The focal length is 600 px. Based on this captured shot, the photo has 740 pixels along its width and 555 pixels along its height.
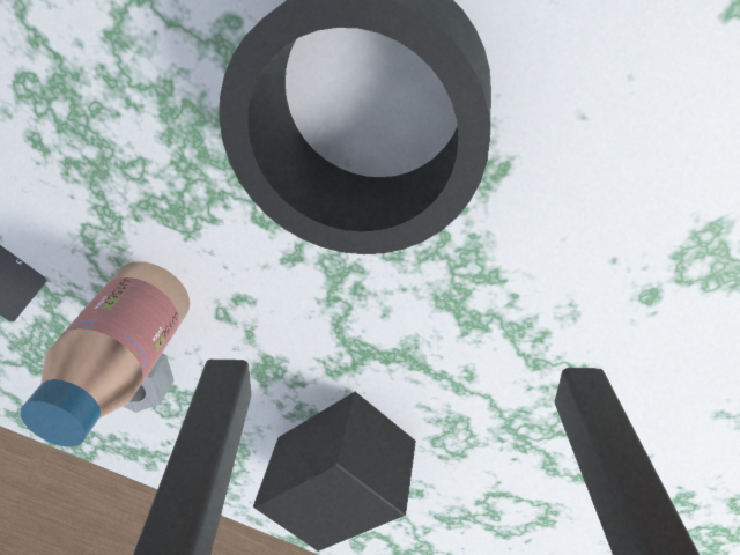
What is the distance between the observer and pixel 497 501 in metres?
0.398

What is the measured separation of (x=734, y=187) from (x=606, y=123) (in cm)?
6.2

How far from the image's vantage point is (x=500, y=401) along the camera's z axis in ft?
1.125

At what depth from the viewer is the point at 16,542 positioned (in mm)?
2057

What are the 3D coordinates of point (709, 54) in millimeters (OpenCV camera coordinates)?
(125, -82, 220)

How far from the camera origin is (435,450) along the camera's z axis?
378 mm

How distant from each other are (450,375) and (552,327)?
65mm

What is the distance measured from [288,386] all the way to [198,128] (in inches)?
6.56

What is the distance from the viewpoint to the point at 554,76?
0.767 ft

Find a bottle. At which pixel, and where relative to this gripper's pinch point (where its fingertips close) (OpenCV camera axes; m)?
(105, 353), offset (-0.130, 0.012, 0.143)

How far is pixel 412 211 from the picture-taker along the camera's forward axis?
0.233m

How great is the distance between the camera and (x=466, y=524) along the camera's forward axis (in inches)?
16.50

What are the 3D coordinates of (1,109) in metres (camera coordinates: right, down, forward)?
(-0.176, -0.081, 0.285)

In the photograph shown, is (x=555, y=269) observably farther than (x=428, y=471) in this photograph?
No

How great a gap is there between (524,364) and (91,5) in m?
0.267

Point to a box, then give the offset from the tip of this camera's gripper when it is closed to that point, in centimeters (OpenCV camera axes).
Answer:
(338,474), offset (-2.5, 8.3, 18.8)

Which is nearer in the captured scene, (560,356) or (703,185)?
(703,185)

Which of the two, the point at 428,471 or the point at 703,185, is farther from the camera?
the point at 428,471

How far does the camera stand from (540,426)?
0.349 metres
